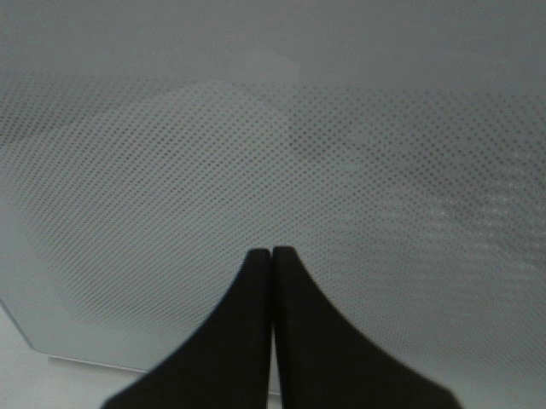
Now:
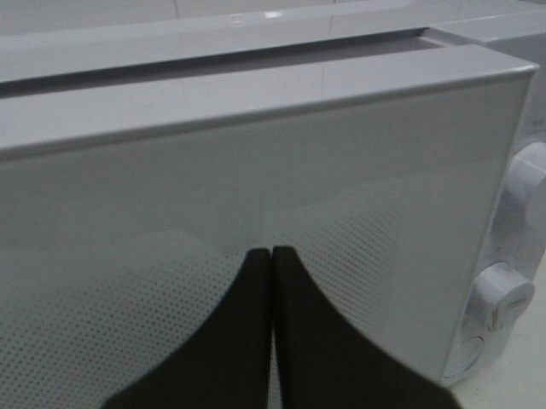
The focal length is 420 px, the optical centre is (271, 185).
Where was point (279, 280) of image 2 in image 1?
on the gripper
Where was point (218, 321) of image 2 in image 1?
on the gripper
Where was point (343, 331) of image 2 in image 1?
on the gripper
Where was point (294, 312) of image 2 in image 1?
on the gripper
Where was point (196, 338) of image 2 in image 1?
on the gripper
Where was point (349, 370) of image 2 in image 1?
on the gripper
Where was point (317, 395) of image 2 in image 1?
on the gripper
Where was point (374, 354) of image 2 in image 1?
on the gripper
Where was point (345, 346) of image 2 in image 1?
on the gripper
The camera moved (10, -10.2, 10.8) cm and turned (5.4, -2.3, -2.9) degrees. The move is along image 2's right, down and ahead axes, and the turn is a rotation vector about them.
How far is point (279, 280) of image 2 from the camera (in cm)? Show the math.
In image 1: it moves with the camera, so can't triangulate
Depth by eye ~ 9.7 cm
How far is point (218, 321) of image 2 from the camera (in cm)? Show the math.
In image 1: it moves with the camera, so can't triangulate
Depth by eye ~ 8.2 cm
